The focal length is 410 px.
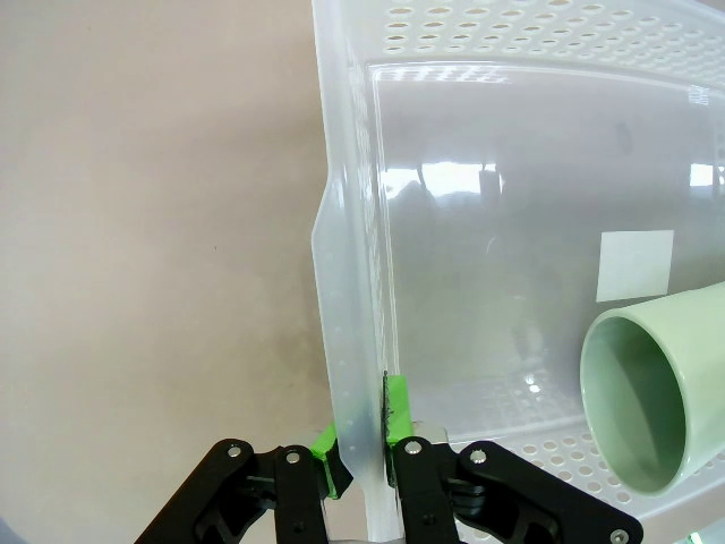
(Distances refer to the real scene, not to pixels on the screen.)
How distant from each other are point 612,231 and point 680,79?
93mm

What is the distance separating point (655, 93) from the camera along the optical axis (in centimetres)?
15.3

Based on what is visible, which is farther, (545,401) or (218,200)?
(545,401)

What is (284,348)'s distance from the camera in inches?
7.73

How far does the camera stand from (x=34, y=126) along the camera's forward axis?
167 millimetres

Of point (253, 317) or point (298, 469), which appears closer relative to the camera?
point (298, 469)

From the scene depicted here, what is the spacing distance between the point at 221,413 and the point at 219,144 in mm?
140

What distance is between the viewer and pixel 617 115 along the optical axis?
0.516 feet

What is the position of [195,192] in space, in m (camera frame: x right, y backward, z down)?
(-0.077, -0.176, -0.040)

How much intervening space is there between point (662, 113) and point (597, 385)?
5.64 inches

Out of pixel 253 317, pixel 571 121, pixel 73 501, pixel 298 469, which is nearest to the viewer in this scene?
pixel 298 469

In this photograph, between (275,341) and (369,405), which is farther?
(275,341)

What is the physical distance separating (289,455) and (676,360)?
5.15 inches

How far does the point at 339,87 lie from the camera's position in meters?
0.093

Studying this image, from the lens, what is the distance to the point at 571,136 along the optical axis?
162mm

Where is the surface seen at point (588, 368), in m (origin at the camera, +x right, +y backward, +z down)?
(0.114, -0.182, 0.046)

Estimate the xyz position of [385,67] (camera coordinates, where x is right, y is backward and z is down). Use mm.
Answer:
(10, -156, -88)

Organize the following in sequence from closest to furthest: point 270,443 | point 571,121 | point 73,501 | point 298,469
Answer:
point 298,469 → point 571,121 → point 270,443 → point 73,501

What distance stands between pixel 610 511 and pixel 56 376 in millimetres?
292

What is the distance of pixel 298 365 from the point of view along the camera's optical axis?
0.199m

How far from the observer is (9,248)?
18.7 cm

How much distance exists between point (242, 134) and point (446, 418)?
0.170 meters

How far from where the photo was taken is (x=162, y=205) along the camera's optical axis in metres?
0.178
